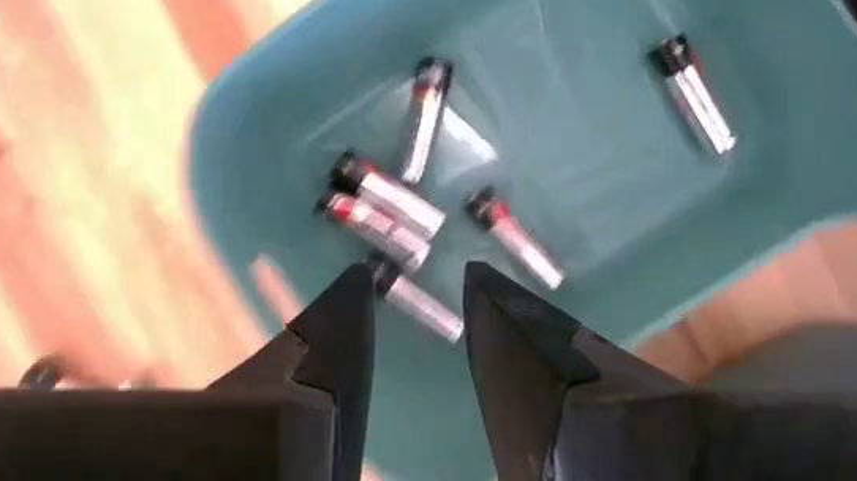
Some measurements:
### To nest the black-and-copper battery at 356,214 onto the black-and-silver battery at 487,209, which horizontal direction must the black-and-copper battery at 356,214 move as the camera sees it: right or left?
Right.

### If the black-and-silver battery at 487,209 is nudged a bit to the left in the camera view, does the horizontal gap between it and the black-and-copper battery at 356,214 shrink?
Yes.

